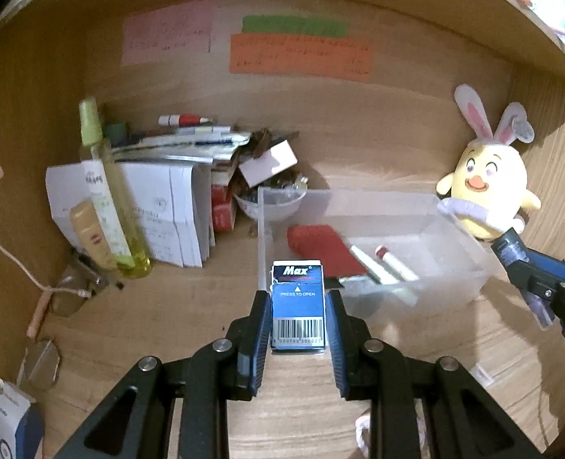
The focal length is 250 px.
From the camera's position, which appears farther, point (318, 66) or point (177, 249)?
point (318, 66)

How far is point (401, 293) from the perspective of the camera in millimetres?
193

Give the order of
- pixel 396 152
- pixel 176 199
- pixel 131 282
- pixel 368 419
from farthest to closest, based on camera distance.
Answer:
1. pixel 396 152
2. pixel 131 282
3. pixel 176 199
4. pixel 368 419

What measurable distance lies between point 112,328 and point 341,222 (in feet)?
1.051

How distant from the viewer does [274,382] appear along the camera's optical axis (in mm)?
190

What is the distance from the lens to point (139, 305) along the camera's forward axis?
0.245 meters

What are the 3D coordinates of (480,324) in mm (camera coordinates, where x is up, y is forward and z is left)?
(-118, 220, -244)

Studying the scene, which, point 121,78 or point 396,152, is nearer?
point 121,78

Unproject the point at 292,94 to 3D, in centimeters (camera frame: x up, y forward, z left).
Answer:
(20.0, 33.1, -1.3)

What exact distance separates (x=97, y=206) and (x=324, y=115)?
1.093 feet

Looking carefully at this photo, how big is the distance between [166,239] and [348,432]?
0.903 ft

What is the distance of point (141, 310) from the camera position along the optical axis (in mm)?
241

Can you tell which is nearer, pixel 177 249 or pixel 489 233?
pixel 177 249

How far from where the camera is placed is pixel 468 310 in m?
0.240

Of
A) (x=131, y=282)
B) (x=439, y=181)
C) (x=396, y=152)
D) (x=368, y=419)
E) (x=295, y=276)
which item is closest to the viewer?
(x=295, y=276)

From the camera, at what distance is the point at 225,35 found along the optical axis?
0.268 meters

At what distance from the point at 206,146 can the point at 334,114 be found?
0.682 ft

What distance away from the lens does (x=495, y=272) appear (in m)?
0.195

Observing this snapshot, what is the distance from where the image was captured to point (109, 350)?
194 mm

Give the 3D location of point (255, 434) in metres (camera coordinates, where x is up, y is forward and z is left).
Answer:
(-0.163, 0.149, 0.025)

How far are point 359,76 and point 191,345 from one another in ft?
1.353

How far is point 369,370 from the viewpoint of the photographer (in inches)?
2.60

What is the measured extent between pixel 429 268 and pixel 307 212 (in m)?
0.190
